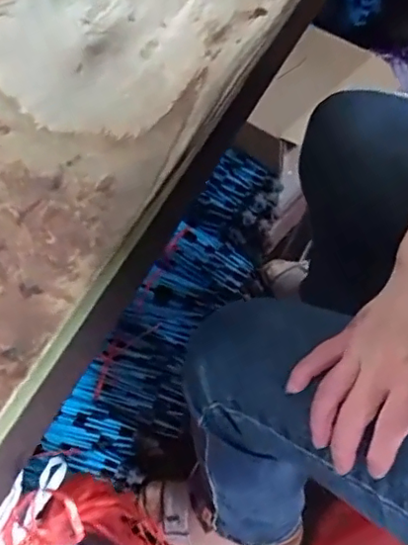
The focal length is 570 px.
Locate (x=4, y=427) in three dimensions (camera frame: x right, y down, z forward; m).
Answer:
(-0.090, 0.071, 0.261)

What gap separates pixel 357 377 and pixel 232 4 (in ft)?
0.854

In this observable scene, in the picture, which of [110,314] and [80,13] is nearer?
[110,314]

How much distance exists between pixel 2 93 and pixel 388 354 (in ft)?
0.932

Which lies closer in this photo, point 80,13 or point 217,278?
point 80,13

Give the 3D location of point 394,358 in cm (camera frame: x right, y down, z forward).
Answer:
(12.2, 5.5, 35.5)

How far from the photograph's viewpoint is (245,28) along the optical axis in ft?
1.282

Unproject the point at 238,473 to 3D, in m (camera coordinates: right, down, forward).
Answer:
(0.030, 0.175, 0.482)

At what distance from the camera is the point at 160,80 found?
1.194 ft

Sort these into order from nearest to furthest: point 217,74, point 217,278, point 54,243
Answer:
point 54,243 → point 217,74 → point 217,278

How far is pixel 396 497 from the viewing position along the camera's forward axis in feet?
1.193

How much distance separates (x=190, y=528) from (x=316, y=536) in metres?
0.274

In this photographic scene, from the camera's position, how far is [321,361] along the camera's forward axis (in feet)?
1.269

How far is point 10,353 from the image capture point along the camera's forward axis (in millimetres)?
271

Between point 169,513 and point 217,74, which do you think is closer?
point 217,74

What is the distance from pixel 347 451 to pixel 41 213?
24.0cm

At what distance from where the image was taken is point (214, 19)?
0.396 m

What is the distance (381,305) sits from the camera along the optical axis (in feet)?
1.279

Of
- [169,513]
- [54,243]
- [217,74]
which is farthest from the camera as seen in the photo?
[169,513]

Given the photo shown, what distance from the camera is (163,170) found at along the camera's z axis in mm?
328

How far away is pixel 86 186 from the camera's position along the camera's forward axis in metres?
0.322

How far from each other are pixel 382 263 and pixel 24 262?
426 millimetres

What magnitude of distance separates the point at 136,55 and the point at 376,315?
227 millimetres
